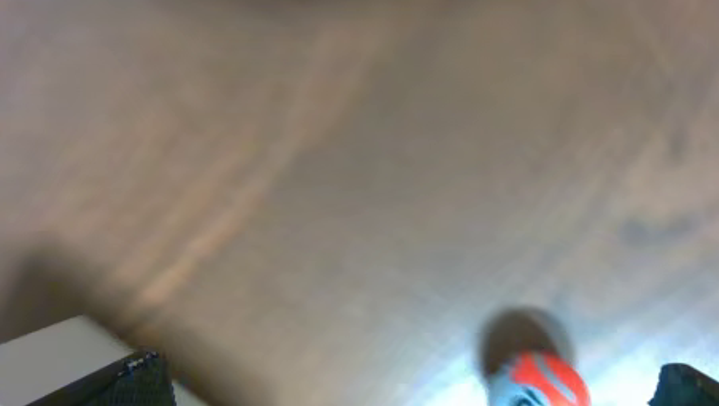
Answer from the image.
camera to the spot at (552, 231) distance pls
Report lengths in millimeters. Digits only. 312
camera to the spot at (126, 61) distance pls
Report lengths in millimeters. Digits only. 366
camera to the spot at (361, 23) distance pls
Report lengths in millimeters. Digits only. 331
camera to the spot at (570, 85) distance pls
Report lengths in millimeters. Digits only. 306
